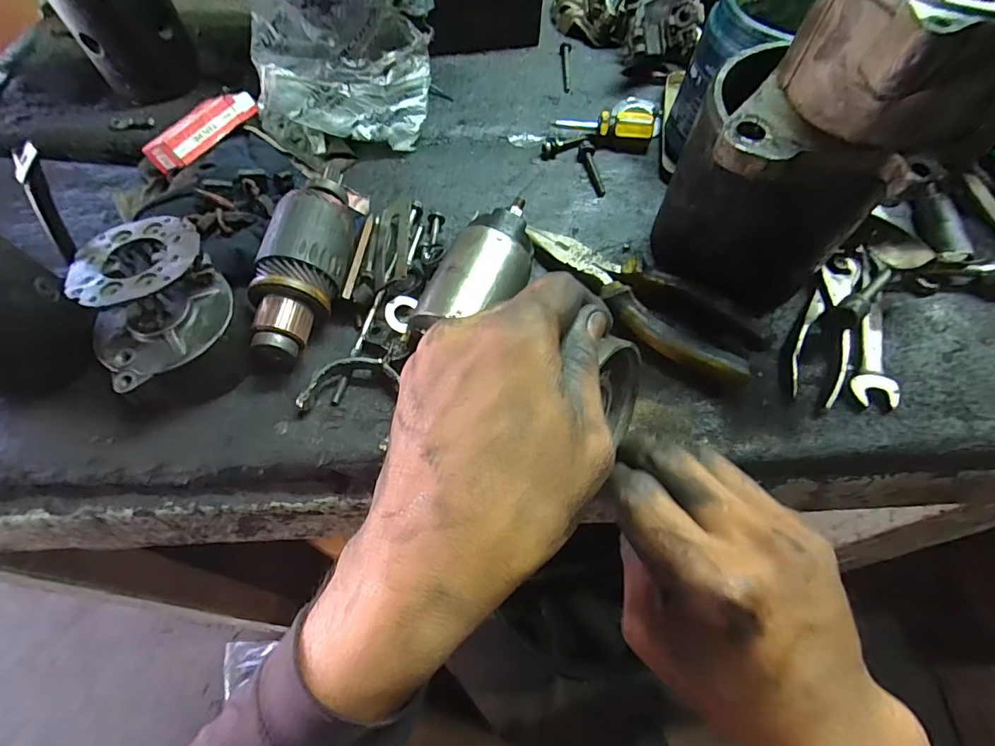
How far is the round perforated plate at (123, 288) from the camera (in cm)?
27.5
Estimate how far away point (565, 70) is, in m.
0.438
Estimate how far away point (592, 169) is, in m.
0.377
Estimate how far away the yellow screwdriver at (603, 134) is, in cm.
39.2
